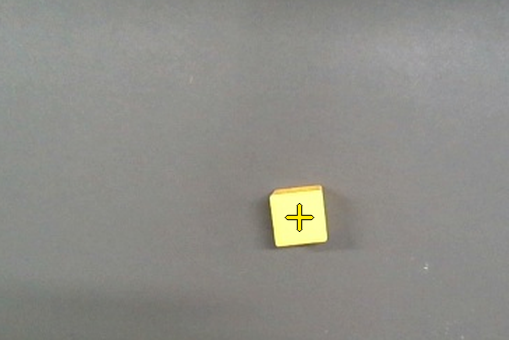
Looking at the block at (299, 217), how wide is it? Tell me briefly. About 51 mm across.
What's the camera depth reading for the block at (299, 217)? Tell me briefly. Maybe 519 mm.
